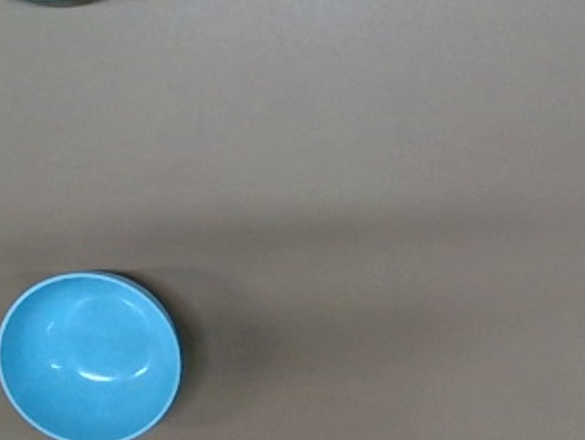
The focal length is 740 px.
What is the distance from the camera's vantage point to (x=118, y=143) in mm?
554

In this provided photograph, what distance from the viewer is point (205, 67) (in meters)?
0.540

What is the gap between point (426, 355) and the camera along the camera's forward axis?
23.03 inches

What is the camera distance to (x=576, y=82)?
536mm

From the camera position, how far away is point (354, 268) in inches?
22.47

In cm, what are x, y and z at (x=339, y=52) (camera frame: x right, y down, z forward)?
(3.5, -12.2, 53.6)

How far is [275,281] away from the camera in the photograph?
0.574 metres

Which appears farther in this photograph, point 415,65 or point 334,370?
point 334,370

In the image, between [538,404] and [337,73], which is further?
[538,404]

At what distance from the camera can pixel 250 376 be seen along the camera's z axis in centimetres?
59.2

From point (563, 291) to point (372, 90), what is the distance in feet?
0.715

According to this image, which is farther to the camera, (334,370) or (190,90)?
(334,370)

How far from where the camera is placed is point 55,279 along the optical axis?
52.8 centimetres

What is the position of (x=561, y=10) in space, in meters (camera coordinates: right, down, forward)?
(0.195, -0.151, 0.526)

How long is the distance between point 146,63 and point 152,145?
0.197 feet

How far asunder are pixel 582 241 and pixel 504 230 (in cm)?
6.1

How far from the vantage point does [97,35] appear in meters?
0.537

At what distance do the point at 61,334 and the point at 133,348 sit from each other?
5.6cm

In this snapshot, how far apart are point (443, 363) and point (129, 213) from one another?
0.900 ft

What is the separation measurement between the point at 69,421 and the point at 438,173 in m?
0.336

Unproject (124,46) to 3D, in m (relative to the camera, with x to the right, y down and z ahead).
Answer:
(-0.123, -0.127, 0.538)
